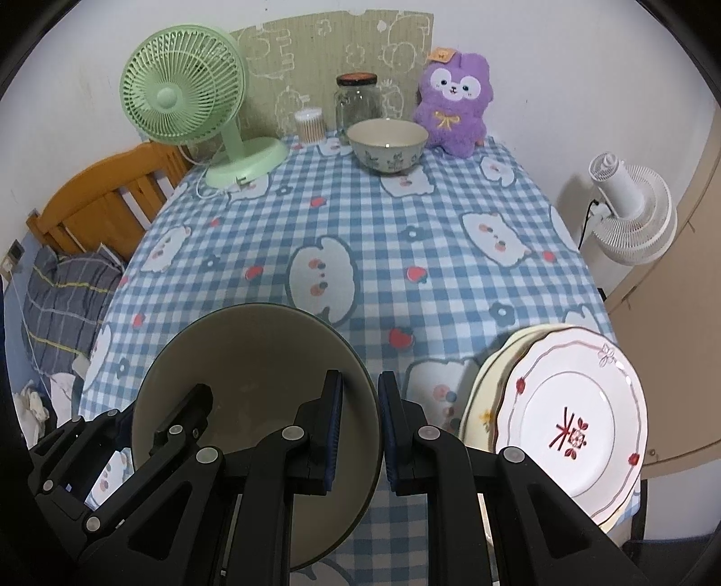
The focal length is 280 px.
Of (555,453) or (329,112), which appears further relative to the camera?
(329,112)

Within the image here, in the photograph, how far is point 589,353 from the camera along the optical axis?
0.596 feet

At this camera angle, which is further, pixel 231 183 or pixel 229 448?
pixel 231 183

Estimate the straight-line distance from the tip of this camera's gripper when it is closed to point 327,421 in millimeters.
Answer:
46

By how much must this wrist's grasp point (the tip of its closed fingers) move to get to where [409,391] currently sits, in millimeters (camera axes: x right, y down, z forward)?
(43, 33, 100)

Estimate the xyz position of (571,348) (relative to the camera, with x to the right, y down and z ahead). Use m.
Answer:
(0.182, 0.033, 0.185)

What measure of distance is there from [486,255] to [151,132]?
1.696 feet

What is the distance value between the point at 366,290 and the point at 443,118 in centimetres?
35.3

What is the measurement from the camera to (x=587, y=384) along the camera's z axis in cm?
18.3

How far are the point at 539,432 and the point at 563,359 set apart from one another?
66 mm

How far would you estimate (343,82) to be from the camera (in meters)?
0.349

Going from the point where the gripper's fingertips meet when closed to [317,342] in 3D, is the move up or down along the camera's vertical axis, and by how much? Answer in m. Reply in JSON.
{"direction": "up", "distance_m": 0.021}

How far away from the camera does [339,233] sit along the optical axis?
1.089 feet

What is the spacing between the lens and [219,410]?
147 millimetres

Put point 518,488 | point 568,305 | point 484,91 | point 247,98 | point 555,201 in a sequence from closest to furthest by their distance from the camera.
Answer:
1. point 518,488
2. point 568,305
3. point 484,91
4. point 247,98
5. point 555,201

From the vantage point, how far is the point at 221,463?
0.064 metres

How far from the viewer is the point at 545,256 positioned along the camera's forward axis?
0.988 ft

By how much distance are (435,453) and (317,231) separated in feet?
1.024

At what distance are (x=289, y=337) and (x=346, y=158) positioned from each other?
402mm

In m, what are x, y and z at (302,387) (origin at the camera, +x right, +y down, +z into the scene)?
(-0.031, 0.043, 0.147)

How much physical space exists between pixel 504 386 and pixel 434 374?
72 mm

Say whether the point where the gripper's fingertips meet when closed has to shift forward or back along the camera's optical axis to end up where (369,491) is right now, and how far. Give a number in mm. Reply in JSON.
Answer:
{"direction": "back", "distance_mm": 46}

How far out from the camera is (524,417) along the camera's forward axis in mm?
180

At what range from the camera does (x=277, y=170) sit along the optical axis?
423 millimetres

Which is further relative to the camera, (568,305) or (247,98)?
(247,98)

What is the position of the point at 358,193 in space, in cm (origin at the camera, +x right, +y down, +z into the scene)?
(0.1, -16.7, 37.5)

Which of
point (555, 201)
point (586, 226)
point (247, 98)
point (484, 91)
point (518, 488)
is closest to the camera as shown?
point (518, 488)
